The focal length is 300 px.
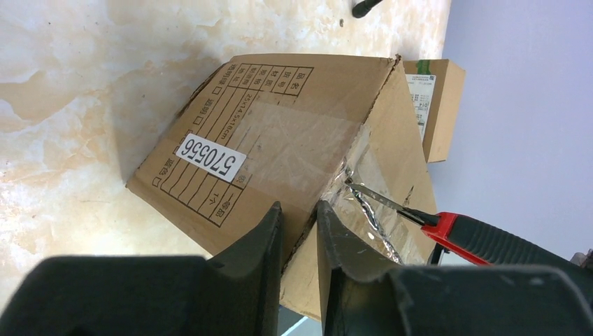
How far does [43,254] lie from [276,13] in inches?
11.91

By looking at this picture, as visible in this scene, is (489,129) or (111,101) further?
(489,129)

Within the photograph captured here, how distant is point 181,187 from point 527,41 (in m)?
0.80

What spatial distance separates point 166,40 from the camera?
0.818ft

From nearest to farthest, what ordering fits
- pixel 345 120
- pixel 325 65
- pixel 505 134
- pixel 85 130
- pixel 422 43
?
1. pixel 345 120
2. pixel 325 65
3. pixel 85 130
4. pixel 422 43
5. pixel 505 134

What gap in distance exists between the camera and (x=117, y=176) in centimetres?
24.5

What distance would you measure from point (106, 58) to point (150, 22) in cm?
4.5

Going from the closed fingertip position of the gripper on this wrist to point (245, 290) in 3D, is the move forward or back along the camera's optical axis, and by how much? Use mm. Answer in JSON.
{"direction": "back", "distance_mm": 92}

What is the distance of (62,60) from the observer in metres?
0.20

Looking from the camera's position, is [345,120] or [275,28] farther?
[275,28]

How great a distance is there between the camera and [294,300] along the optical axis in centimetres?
13.7

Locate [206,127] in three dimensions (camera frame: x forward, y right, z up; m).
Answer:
(0.214, -0.067, 0.029)

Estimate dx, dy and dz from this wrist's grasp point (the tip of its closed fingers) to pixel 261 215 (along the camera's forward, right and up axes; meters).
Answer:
(0.001, -0.020, -0.004)

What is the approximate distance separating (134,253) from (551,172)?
0.83 m

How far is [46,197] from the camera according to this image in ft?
0.70

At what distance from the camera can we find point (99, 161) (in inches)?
9.15

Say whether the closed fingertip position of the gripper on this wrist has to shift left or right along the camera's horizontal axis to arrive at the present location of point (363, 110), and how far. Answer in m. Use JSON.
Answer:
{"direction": "right", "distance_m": 0.030}

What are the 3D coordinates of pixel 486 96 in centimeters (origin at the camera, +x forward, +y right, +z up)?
(73.3, 45.2, 17.5)

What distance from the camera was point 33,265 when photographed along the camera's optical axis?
21.6 cm

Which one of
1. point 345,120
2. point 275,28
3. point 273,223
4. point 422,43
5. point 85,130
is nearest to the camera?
point 273,223

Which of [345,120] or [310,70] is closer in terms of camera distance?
[345,120]

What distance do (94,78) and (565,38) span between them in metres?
0.83

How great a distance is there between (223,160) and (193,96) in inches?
4.64

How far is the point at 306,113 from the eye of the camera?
16.8cm

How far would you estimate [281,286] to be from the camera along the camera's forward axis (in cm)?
13.0

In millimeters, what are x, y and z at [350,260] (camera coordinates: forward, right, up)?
(79, 13, -24)

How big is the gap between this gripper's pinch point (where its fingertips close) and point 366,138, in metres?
0.05
